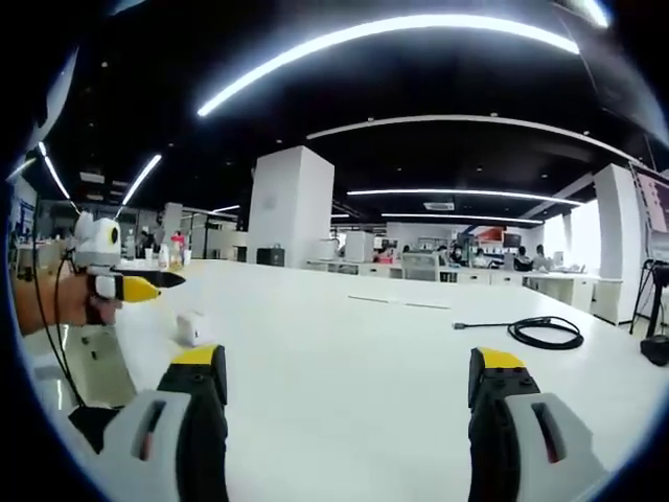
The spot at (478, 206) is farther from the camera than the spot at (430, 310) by 14.6 ft.
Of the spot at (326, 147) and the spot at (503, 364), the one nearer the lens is the spot at (503, 364).
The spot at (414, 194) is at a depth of 16.1 ft.
